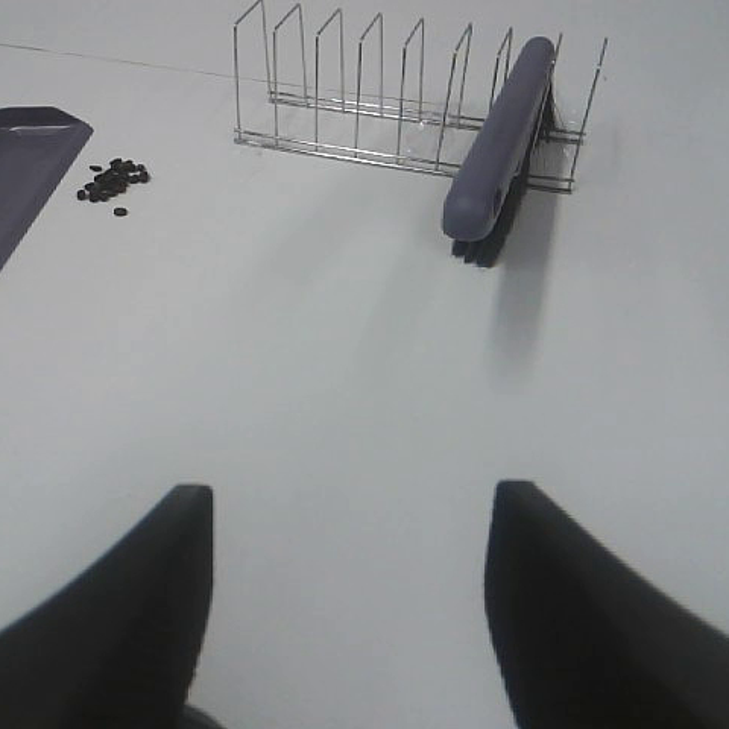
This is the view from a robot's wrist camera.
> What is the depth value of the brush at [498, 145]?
~0.455 meters.
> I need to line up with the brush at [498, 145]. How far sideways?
0.097 meters to the right.
